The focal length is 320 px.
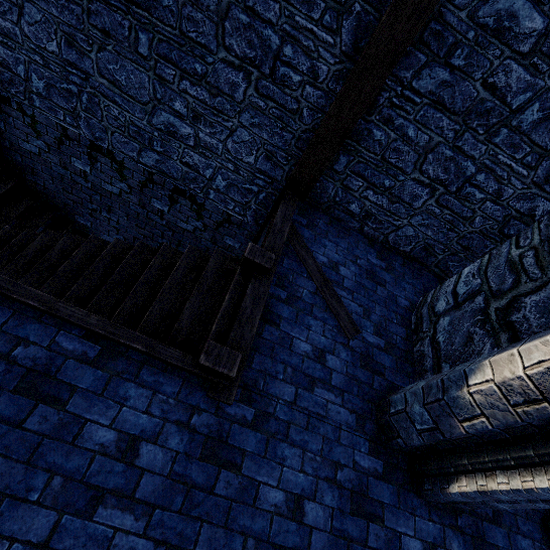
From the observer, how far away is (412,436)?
10.5ft

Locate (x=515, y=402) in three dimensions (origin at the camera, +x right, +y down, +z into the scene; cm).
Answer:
(182, 97, 240)

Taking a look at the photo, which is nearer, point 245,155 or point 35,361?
point 35,361

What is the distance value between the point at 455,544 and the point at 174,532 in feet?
9.20

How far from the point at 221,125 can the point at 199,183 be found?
114cm

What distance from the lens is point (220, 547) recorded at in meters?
2.37

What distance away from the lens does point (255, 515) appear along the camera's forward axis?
102 inches

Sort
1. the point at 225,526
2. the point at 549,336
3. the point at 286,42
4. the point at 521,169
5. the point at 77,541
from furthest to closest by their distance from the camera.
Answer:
the point at 521,169, the point at 286,42, the point at 225,526, the point at 549,336, the point at 77,541

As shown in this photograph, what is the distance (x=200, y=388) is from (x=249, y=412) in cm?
51

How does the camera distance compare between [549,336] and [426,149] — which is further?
[426,149]

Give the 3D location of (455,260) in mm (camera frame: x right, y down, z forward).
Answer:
(3079, -240, 5473)

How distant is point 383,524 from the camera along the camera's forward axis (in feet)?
9.72

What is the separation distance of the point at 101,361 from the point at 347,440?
249 cm

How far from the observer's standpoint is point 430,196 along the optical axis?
4.78 m

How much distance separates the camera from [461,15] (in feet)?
10.9

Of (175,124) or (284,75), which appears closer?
(284,75)

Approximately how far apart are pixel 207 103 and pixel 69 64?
2.03 m

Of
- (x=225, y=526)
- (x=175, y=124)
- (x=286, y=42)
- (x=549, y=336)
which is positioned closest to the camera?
(x=549, y=336)

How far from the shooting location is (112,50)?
4370 mm

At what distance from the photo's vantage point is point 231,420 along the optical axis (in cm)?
291

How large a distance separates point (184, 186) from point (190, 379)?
12.4 ft

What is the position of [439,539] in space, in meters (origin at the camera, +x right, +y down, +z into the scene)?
(1.63, 2.62, 3.11)

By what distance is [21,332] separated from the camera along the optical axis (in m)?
2.62
